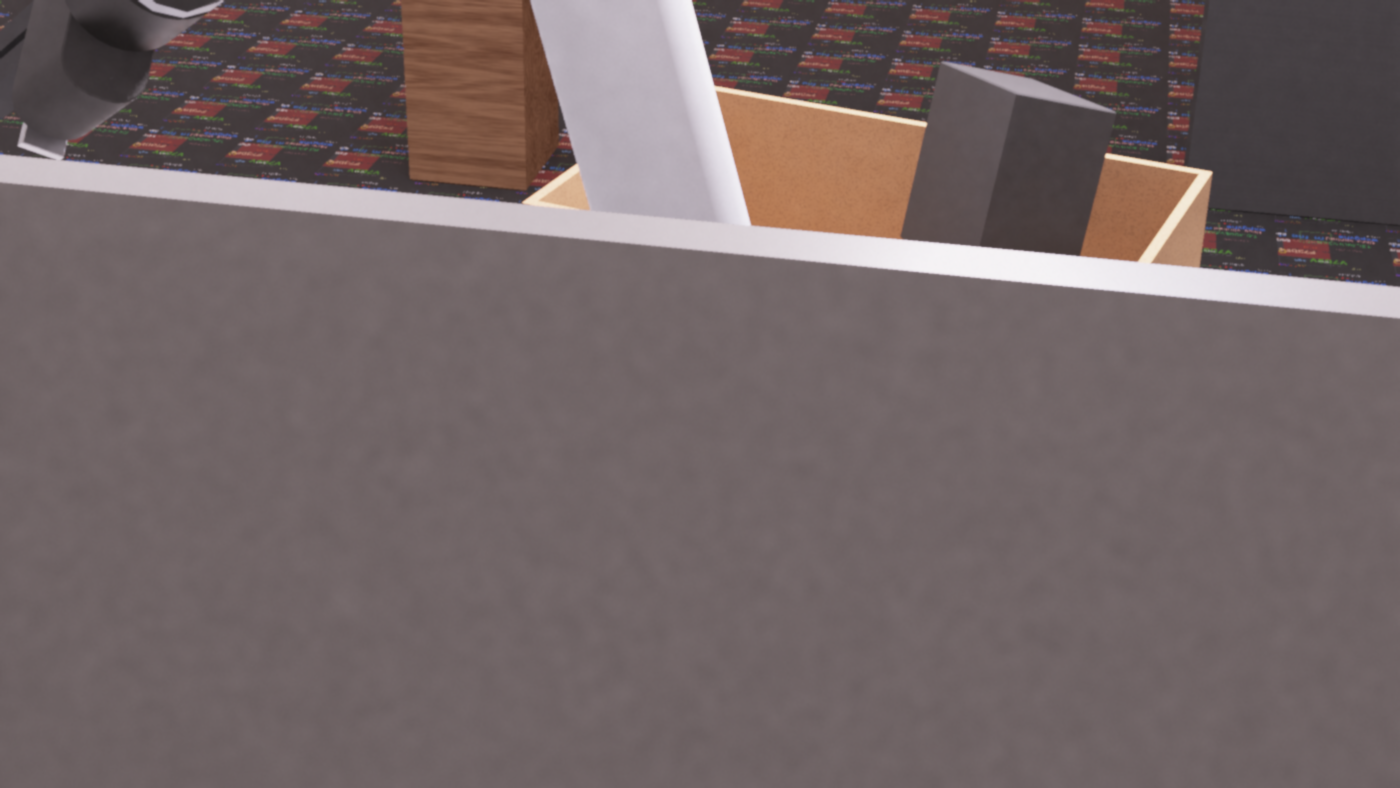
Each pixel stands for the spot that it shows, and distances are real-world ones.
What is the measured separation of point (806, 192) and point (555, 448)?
0.610 metres

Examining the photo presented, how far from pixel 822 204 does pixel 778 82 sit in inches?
103.10

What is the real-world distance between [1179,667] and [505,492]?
20.6cm

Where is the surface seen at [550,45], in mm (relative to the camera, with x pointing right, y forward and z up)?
(-57, 810, 132)

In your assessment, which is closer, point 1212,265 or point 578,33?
point 578,33

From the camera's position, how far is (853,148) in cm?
119.6

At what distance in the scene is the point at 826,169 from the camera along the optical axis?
120.9 cm

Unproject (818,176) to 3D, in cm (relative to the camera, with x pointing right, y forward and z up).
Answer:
(6.7, 121.3, 12.3)

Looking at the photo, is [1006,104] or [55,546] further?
[1006,104]

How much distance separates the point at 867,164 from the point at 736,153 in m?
0.080

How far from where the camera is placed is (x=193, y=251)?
628mm

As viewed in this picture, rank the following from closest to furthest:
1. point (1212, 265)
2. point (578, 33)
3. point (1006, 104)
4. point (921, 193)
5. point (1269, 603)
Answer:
1. point (1269, 603)
2. point (578, 33)
3. point (1006, 104)
4. point (921, 193)
5. point (1212, 265)

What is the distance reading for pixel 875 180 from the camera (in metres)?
1.198

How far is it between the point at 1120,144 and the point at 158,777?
3.014 meters

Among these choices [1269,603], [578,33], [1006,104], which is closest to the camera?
[1269,603]

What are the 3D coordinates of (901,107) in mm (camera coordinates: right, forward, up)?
(348, 3696, 495)

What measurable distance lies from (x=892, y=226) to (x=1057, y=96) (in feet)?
0.619

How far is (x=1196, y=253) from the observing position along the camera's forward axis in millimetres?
1127

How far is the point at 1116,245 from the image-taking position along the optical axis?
1.153 m

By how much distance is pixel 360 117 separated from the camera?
11.841ft

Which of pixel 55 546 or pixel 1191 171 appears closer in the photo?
pixel 55 546

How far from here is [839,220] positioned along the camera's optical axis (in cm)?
121.9

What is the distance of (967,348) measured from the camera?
592 mm
